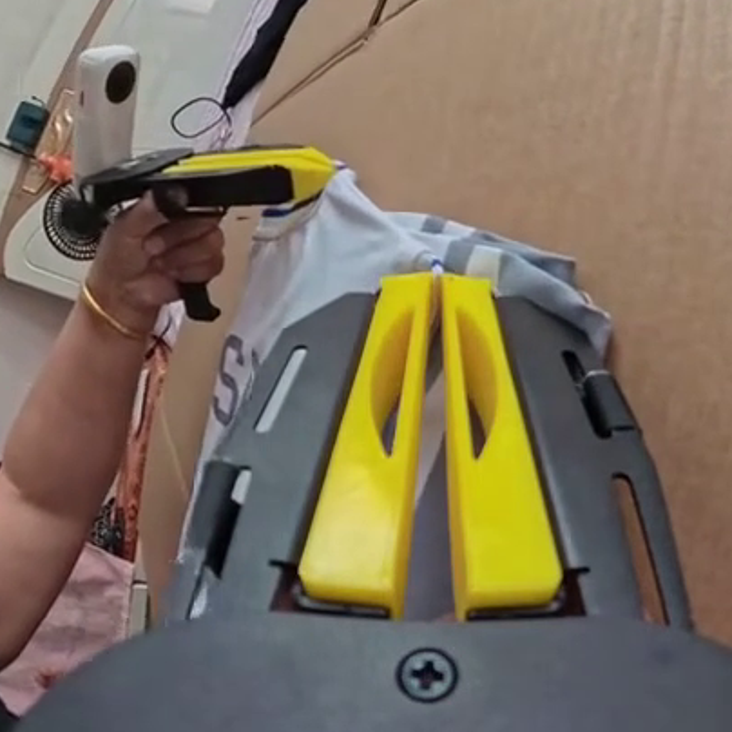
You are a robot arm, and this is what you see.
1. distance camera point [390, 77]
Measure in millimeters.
520 millimeters
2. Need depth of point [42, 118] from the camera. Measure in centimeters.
180.7 centimeters
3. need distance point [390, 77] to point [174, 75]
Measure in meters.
1.961 meters
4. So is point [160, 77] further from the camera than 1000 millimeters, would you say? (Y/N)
Y
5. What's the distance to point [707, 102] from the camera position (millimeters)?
184 millimeters
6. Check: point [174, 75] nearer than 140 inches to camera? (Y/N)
Y
